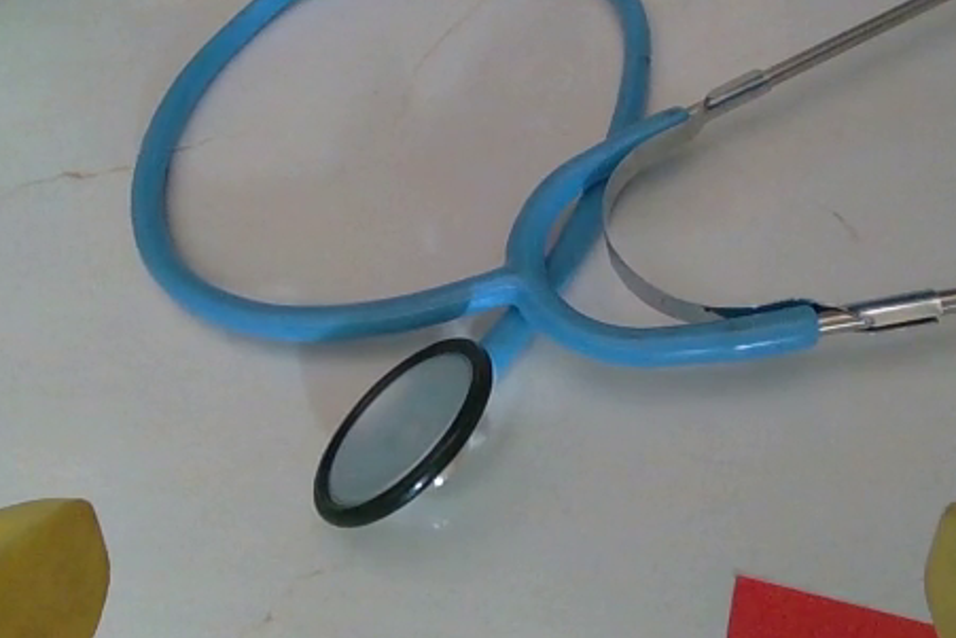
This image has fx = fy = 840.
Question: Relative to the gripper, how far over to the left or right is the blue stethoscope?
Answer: left by 2 cm

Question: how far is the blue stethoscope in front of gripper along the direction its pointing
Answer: 7 cm

